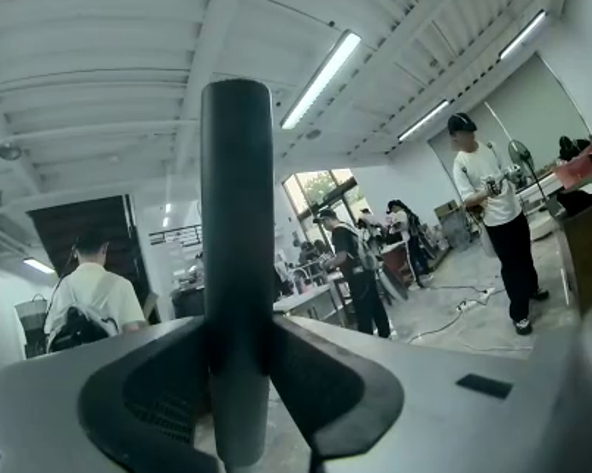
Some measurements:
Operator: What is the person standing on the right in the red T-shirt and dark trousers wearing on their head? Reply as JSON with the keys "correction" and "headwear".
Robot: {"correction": "The T-shirt is white, not red", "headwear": "dark cap"}
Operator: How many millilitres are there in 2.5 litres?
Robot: There are 2500 millilitres in 2.5 litres.
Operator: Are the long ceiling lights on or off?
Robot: Switched on
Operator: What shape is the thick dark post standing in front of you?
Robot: It is a tall cylinder with a rounded top.
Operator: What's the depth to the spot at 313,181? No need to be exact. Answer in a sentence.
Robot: That's 7.8 m.
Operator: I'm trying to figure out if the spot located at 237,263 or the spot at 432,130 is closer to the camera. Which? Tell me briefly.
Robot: Looks like the spot located at 237,263.
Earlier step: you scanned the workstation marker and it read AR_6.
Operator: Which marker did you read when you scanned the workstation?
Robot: The workstation marker read AR_6.
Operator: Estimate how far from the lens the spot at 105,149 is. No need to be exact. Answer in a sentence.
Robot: The spot at 105,149 sits about 2.4 m away.
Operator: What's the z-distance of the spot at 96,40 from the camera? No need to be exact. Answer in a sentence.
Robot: It's about 1.1 m away.
